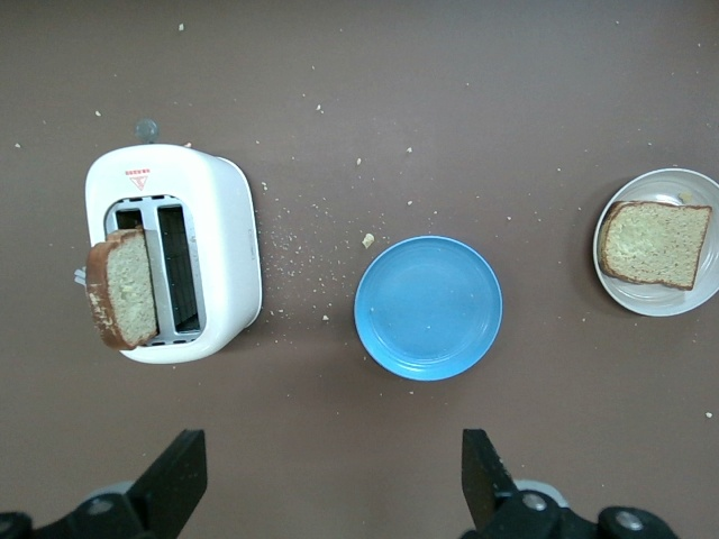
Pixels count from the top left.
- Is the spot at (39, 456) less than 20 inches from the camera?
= No.
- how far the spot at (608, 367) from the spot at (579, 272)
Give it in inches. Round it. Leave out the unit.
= 6
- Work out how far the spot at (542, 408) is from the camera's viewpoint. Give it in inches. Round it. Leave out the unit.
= 25
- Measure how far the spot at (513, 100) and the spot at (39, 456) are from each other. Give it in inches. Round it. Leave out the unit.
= 33
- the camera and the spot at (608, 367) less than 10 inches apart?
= No.
